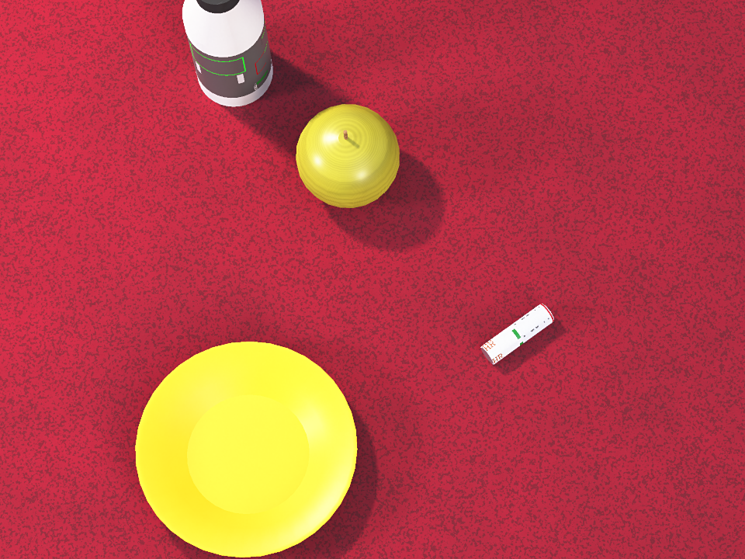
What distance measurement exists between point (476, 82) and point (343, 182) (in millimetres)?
138

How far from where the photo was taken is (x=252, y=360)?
1.448 meters

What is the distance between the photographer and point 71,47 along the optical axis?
1.541m

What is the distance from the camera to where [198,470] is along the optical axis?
4.714 feet

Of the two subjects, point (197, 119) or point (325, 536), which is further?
point (197, 119)

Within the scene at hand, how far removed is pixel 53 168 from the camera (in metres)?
1.512

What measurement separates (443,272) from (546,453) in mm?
140

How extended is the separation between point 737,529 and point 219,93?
44.8 centimetres

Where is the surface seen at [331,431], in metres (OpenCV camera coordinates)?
(-0.026, 0.097, 1.433)

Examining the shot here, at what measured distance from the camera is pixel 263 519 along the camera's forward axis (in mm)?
1422

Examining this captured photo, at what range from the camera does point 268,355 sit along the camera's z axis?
1.447m

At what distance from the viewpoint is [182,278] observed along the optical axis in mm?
1484

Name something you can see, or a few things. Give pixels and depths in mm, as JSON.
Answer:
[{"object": "battery", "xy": [518, 333], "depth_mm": 1450}]

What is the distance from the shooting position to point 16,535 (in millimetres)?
1431

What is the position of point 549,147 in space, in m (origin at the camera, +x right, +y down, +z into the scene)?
(0.120, -0.089, 1.506)

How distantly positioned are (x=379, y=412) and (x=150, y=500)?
6.23 inches
